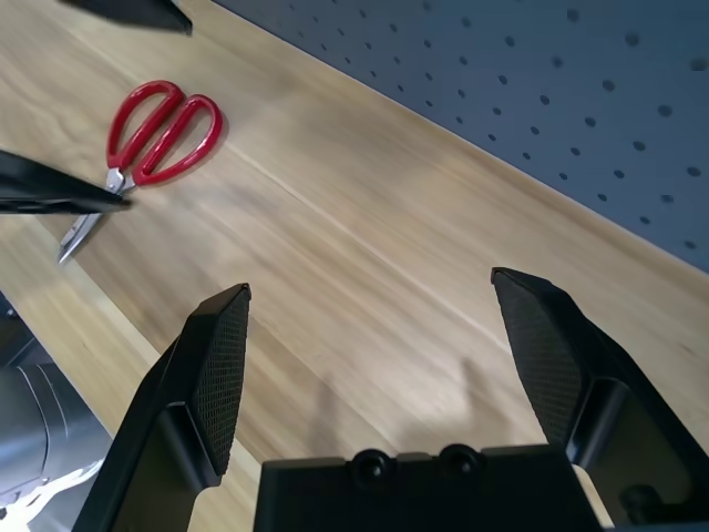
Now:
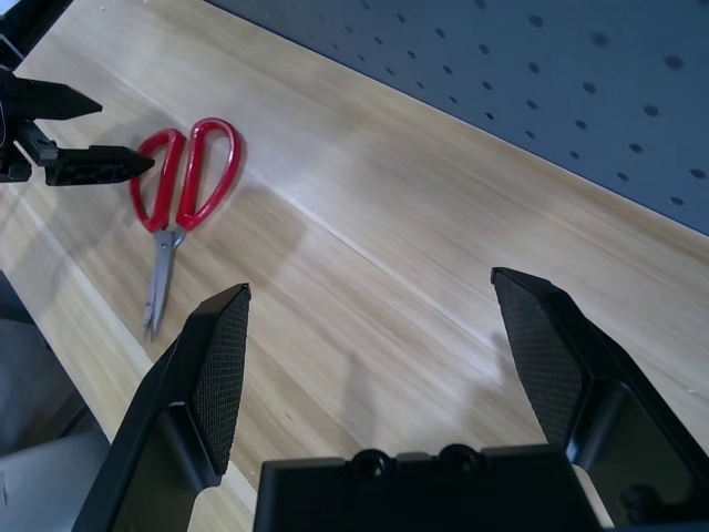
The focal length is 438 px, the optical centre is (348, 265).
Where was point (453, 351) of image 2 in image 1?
[362, 271]
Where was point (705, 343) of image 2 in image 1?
[543, 261]
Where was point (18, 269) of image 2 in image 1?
out of view
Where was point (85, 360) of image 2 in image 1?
[28, 286]
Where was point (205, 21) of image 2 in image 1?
out of view
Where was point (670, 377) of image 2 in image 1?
hidden
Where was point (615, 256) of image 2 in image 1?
[487, 200]
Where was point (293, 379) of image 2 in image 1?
hidden
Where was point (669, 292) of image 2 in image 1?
[522, 225]
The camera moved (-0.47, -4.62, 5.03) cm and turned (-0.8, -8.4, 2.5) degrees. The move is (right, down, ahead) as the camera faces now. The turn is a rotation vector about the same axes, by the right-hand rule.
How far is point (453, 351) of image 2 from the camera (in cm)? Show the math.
In image 1: (362, 271)
Lens distortion: small
Corrected for the turn = (362, 271) rotated by (0.8, 8.4, -2.5) degrees = (427, 263)
Shift in y = 263 - 351 = -88 px
Pixels from centre = 263 - 265 = -2 px
Depth = (focal length * move down - pixels from centre * move ahead) / shift = (438 * (-4.62) - (-2) * 5.03) / (-88) = (-2023.56 - (-10.06)) / (-88) = -2013.5 / (-88) = 22.9 cm
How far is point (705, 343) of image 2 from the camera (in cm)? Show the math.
In image 1: (543, 261)
Lens distortion: small
Corrected for the turn = (543, 261) rotated by (0.8, 8.4, -2.5) degrees = (625, 244)
Shift in y = 244 - 343 = -99 px
Pixels from centre = 244 - 265 = -21 px
Depth = (focal length * move down - pixels from centre * move ahead) / shift = (438 * (-4.62) - (-21) * 5.03) / (-99) = (-2023.56 - (-105.63)) / (-99) = -1917.93 / (-99) = 19.4 cm
